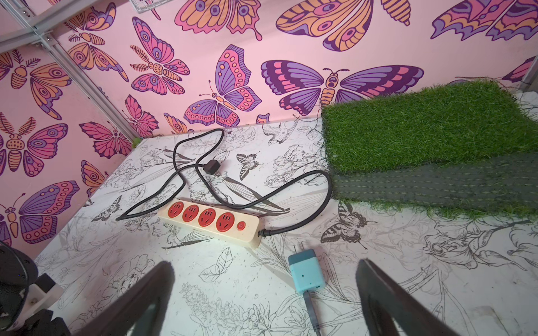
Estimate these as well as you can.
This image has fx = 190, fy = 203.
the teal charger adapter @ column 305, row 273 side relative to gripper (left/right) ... right
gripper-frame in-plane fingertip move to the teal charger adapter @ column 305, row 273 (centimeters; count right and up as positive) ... 6, -16
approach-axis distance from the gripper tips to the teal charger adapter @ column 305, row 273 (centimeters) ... 11
